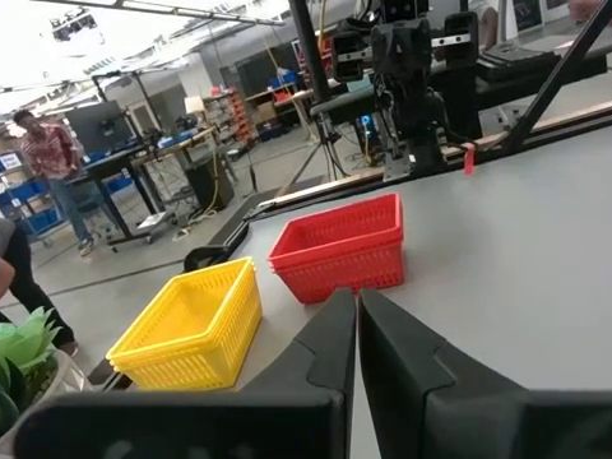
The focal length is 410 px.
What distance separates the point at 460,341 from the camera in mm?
361

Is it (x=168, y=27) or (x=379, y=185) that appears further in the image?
(x=168, y=27)

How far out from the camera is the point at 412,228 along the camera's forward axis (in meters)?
0.595

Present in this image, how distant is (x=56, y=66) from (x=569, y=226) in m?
5.160

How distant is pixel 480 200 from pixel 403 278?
20.5cm

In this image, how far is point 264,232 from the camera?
0.825 metres

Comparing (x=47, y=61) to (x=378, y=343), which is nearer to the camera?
(x=378, y=343)

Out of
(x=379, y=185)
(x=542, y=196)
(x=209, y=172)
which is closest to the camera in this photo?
(x=542, y=196)

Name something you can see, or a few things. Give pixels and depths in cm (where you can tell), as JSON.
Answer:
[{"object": "red basket", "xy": [341, 249], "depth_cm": 47.0}, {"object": "yellow basket", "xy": [193, 324]}]

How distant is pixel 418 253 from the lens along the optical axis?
52.3 centimetres

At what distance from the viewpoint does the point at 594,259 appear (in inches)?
15.36

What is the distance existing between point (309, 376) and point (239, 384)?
1.282 feet

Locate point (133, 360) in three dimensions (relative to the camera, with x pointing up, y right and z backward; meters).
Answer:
(-0.131, -0.172, -0.415)

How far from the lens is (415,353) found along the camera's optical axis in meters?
0.069

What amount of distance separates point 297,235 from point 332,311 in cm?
50.0

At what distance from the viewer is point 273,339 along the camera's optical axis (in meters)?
0.474

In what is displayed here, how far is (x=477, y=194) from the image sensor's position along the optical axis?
61.8 cm

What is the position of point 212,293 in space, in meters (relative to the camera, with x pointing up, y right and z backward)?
(-0.086, -0.124, -0.554)
